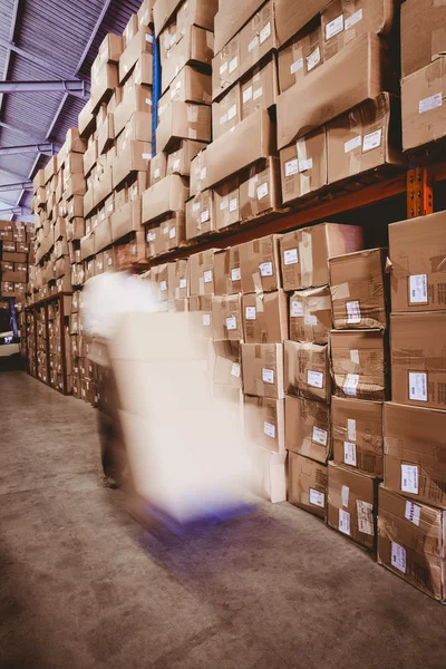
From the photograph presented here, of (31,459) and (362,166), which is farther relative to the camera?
(31,459)

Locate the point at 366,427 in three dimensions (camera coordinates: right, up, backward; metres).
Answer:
(0.67, -0.43, -2.07)

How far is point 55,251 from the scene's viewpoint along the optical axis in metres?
7.83

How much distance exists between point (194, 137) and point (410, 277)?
2415 millimetres

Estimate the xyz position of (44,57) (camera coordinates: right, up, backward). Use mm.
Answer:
(-3186, 4932, -7906)

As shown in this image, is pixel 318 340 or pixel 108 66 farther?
pixel 108 66

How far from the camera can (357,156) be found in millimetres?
2035

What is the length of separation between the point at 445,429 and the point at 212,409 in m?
1.70

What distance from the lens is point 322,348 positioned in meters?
2.33

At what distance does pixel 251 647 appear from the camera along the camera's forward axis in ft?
4.89

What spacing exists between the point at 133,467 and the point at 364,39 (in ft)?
8.09

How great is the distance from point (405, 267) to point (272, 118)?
4.57 ft

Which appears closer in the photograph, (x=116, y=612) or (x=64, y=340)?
(x=116, y=612)

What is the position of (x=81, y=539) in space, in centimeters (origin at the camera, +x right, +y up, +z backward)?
(-73, -106, -231)

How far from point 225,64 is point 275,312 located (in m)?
1.75

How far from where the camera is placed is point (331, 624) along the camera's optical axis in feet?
5.22

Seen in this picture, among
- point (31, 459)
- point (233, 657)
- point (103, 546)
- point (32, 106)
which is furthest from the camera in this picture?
point (32, 106)

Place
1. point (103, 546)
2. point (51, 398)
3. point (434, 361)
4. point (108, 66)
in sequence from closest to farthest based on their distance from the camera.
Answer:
point (434, 361), point (103, 546), point (108, 66), point (51, 398)

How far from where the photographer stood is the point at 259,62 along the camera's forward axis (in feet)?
8.78

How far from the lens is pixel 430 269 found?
174 cm

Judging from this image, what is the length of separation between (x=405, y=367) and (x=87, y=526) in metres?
1.87

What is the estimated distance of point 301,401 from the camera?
8.24 feet

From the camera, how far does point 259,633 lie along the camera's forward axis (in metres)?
1.55
